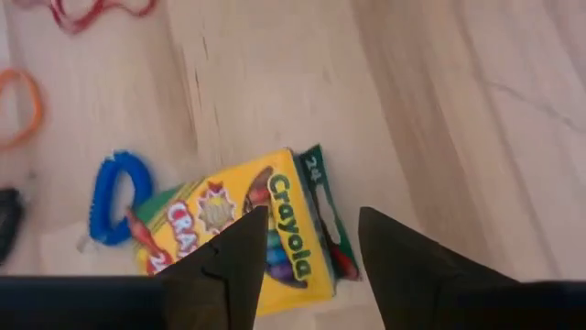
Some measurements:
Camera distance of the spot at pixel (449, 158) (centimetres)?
Roughly 14.9 centimetres from the viewpoint.
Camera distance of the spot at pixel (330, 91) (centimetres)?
Roughly 16.6 centimetres from the viewpoint.
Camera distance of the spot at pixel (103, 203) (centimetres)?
Roughly 19.0 centimetres from the viewpoint.
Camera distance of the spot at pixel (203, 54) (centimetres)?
Roughly 18.8 centimetres from the viewpoint.
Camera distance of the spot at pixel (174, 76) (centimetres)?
Roughly 19.1 centimetres from the viewpoint.
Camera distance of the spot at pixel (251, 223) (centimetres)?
Roughly 8.7 centimetres from the viewpoint.
